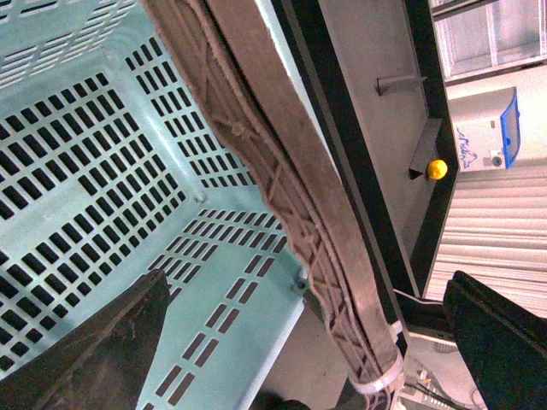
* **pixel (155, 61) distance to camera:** 34 cm
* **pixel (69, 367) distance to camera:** 6 cm
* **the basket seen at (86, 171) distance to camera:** 34 cm
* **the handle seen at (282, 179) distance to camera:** 10 cm
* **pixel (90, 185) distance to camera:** 34 cm
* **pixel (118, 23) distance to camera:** 30 cm
